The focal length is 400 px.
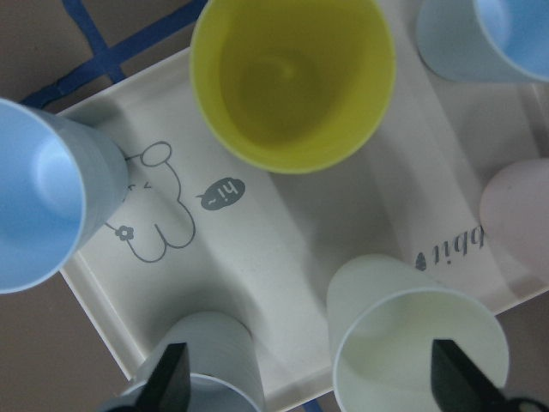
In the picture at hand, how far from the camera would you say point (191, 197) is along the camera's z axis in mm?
233

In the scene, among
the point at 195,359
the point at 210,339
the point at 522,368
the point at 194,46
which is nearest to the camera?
the point at 194,46

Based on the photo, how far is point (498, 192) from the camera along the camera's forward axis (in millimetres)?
222

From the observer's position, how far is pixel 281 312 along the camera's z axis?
0.819 ft

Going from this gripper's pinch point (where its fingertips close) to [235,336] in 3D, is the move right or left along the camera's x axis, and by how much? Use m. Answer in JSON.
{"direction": "left", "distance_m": 0.036}

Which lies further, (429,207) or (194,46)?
(429,207)

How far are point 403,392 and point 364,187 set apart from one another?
115 mm

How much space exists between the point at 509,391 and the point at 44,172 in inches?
12.91

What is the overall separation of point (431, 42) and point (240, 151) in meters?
0.12

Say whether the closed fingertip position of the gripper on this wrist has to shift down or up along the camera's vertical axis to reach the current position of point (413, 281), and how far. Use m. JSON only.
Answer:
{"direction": "up", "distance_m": 0.023}

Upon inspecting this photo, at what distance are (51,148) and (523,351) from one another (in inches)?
12.62

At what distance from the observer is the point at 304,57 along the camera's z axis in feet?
0.70

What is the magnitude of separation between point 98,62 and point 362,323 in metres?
0.22

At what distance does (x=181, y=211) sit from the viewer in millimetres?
234

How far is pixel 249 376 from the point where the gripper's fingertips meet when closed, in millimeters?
49

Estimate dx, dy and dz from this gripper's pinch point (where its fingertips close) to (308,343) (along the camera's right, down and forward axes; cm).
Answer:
(0.7, 3.0, 9.4)

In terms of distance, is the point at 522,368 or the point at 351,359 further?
the point at 522,368

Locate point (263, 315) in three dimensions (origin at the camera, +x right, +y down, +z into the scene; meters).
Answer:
(-0.009, 0.069, 0.249)

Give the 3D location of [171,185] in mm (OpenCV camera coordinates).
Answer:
(-62, -11, 231)

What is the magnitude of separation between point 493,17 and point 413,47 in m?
0.05

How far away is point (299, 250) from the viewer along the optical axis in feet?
0.80

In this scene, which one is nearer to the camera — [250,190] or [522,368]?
[250,190]

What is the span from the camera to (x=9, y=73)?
0.22 meters

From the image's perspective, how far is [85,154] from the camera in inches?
6.27

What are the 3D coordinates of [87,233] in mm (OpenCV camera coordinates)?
(-78, 12, 162)

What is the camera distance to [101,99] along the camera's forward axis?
0.706 feet

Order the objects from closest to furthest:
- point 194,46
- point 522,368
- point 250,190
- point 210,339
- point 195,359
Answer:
point 194,46 < point 195,359 < point 210,339 < point 250,190 < point 522,368
